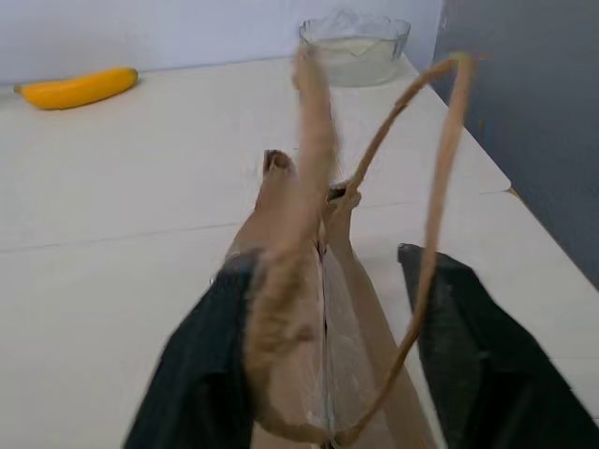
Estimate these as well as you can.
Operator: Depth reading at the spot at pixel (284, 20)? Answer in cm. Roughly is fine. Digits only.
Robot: 60
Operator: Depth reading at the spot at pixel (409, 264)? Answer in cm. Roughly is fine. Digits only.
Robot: 10
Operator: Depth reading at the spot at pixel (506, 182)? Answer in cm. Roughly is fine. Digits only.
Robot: 37
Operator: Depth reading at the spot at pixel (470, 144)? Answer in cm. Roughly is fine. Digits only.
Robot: 41
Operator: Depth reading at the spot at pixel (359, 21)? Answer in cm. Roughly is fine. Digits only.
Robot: 59
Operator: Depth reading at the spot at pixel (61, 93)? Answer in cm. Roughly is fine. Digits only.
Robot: 54
